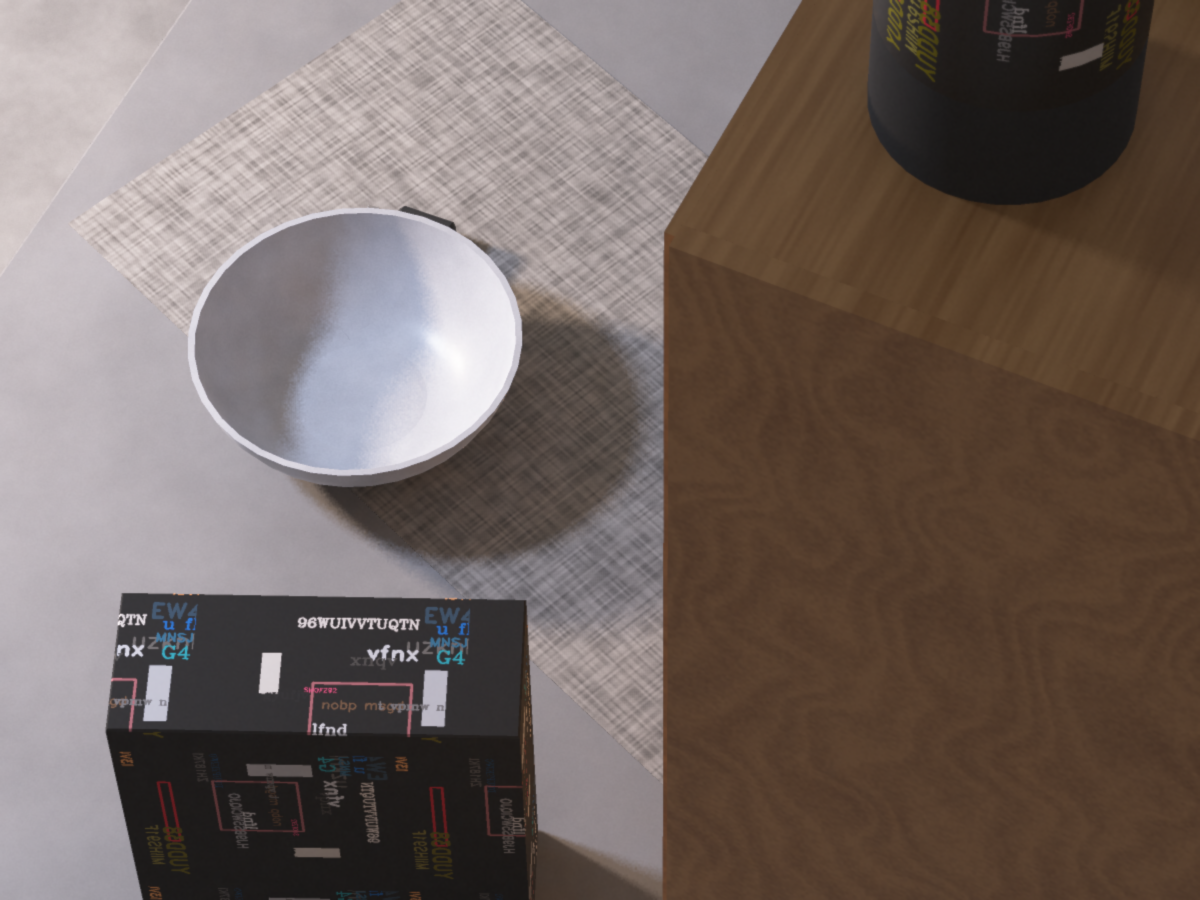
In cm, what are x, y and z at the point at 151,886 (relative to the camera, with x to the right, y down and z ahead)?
(-18.1, 17.7, 158.9)

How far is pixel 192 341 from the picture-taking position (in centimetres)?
175.8

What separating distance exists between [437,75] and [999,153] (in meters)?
0.870

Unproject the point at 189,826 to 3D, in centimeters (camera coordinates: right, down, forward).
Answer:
(-16.2, 14.8, 154.8)

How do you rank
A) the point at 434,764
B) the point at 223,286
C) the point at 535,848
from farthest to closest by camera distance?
the point at 223,286, the point at 535,848, the point at 434,764

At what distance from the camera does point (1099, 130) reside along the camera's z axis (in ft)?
3.515

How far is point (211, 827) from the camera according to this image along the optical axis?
1548mm

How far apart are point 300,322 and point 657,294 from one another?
0.167 metres

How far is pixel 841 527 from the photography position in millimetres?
1147

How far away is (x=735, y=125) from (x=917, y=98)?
0.201 feet

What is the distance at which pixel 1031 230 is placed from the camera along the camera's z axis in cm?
108.0

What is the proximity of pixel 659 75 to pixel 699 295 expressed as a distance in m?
0.832

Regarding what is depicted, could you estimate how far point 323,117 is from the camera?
74.66 inches

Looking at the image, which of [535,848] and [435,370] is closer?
[535,848]

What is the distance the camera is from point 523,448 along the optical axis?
1.782 meters

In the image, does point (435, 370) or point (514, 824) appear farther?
point (435, 370)

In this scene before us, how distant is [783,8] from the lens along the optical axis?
1.934m

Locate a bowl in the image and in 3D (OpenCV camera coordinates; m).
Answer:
(355, 345), at (-0.113, -0.048, 1.812)
